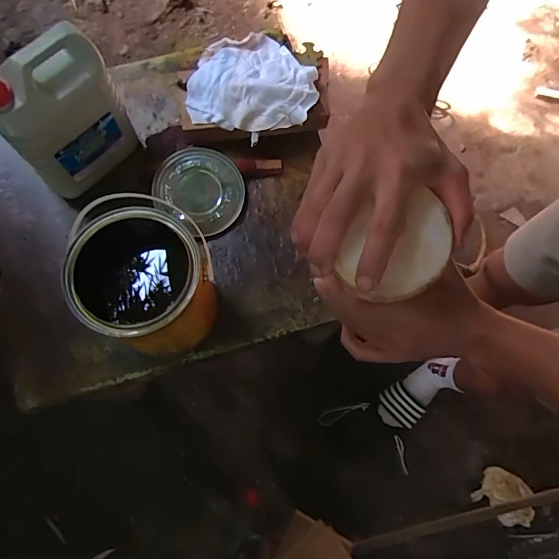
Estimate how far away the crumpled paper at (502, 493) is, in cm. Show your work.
Endpoints: (471, 493), (530, 526)
Real size ≈ 17.2 cm
Apparent size = √((530 − 471)² + (526 − 493)²) = 68 px
Focal length ≈ 420 px
Depth = focal length × real size / apparent size = 420 × 17.2 / 68 = 106.2 cm
